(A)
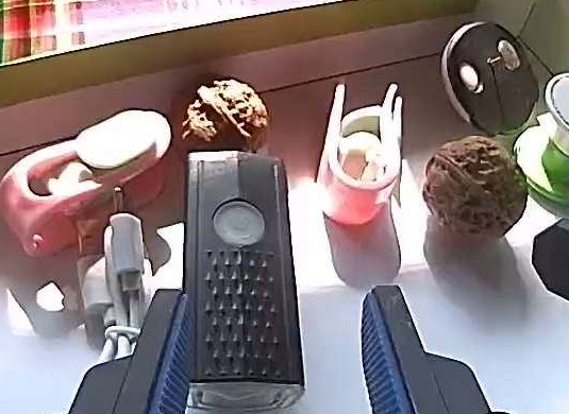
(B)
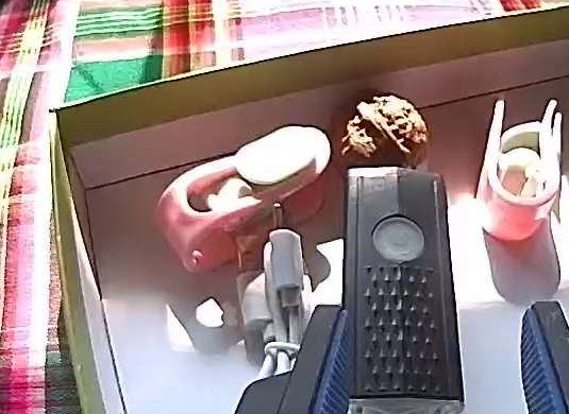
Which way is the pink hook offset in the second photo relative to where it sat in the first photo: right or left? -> right
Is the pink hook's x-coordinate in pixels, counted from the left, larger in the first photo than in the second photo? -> no
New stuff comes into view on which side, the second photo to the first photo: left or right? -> right
